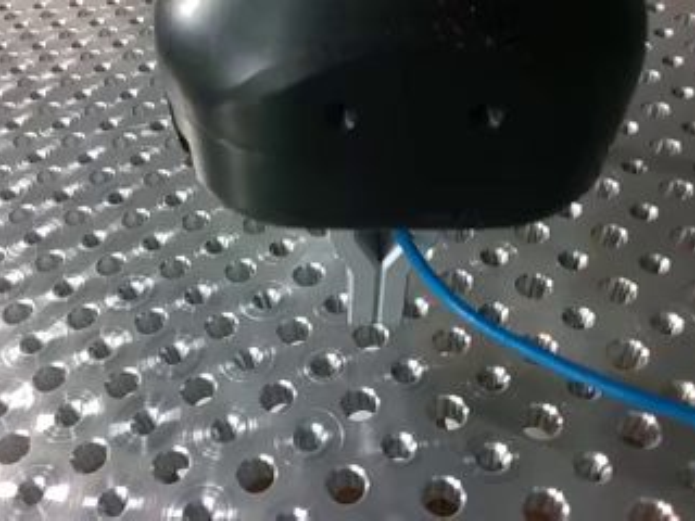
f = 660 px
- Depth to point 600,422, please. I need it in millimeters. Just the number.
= 146
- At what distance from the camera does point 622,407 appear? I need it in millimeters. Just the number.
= 148
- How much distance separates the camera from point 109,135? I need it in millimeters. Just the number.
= 242
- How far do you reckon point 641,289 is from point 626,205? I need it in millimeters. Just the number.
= 32
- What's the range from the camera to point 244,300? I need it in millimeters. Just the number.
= 180
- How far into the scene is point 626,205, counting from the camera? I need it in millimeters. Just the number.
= 192
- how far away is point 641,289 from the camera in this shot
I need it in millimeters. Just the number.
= 170
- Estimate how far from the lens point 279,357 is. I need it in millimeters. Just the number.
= 166
